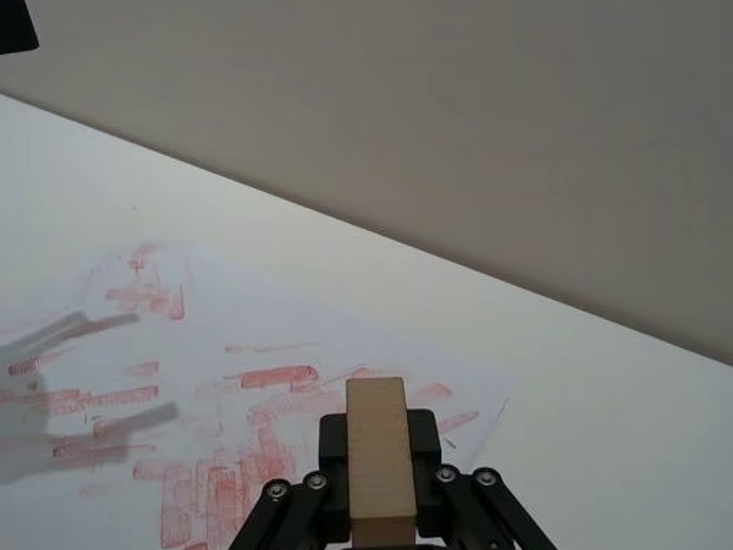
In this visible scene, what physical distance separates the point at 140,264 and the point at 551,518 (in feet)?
0.998

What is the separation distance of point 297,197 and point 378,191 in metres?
0.083

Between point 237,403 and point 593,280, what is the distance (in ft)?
0.781

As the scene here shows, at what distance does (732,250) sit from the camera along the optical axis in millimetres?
315

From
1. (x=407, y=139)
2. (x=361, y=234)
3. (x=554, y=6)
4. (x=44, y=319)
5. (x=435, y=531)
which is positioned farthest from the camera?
(x=361, y=234)

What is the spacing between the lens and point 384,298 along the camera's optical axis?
1.260ft

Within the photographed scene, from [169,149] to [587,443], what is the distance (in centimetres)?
45.4

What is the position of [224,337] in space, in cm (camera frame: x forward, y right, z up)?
(34.2, -8.6, -3.8)

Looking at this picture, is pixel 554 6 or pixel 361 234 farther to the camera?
pixel 361 234

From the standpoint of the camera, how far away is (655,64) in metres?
0.291

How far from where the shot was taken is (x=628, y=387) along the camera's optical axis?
0.324m

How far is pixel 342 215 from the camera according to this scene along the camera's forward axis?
18.37 inches

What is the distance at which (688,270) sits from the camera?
335 millimetres

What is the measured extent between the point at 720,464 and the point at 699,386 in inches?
2.04

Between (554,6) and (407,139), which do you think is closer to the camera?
(554,6)

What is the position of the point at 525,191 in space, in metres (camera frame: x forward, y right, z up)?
(0.368, 0.103, 0.054)

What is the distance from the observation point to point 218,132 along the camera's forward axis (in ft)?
1.646

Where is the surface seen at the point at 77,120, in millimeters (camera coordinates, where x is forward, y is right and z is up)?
(617, -317, 169)

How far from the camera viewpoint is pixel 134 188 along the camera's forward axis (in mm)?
486

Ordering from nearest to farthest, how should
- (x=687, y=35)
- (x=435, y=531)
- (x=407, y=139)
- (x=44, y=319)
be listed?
(x=435, y=531) → (x=687, y=35) → (x=44, y=319) → (x=407, y=139)

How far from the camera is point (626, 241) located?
1.138 feet

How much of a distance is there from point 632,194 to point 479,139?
98 mm

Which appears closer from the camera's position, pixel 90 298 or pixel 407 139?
pixel 90 298
